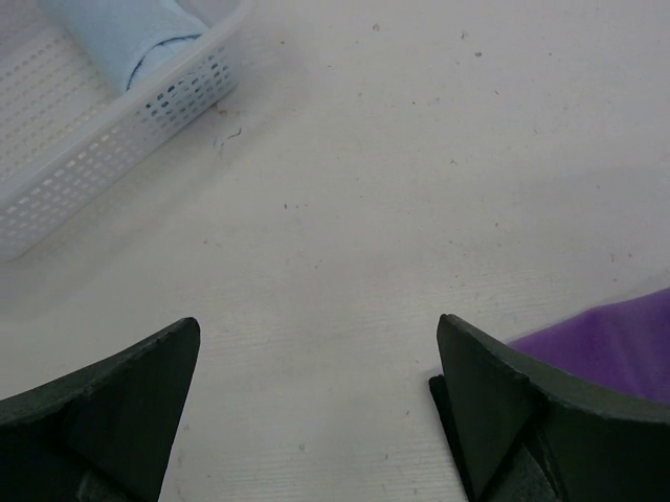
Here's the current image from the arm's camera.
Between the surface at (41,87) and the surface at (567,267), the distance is 20.9 inches.
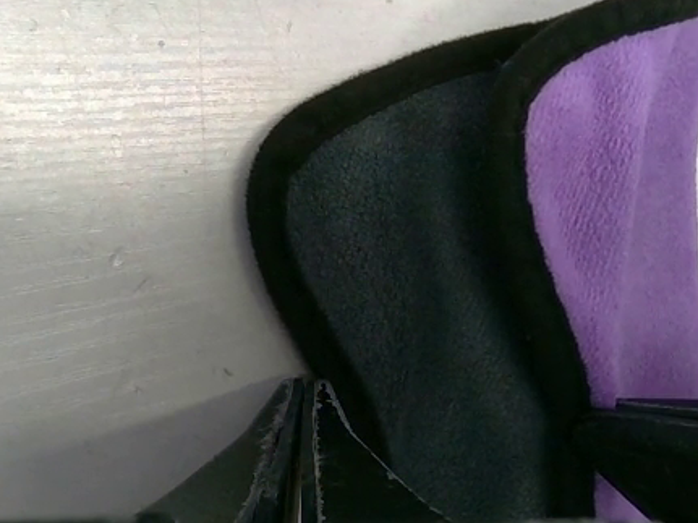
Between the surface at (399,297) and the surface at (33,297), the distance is 3.3 inches.
